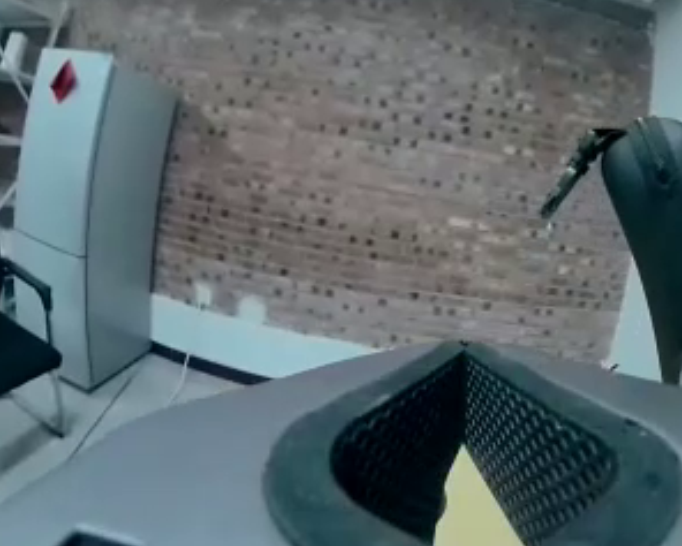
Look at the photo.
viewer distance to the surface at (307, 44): 5 ft
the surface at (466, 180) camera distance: 5 ft
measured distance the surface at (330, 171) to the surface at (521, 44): 4 ft
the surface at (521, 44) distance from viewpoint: 4 ft
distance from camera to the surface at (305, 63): 5 ft
